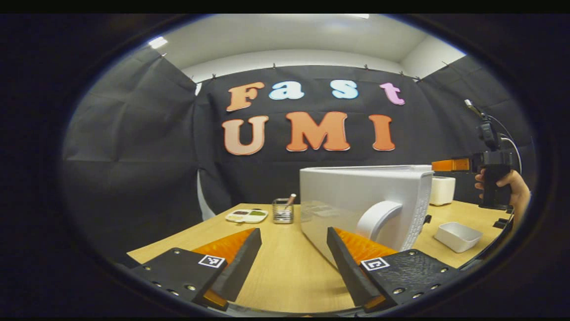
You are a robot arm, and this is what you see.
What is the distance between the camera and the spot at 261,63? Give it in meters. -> Around 1.218 m
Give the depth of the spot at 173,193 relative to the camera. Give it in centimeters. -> Around 82.4 cm
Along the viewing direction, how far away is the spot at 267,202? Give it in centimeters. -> Around 98.7 cm
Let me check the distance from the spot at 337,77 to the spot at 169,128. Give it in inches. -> Around 49.3 in
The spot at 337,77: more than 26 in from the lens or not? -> Yes
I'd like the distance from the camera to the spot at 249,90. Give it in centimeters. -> Around 107.8 cm
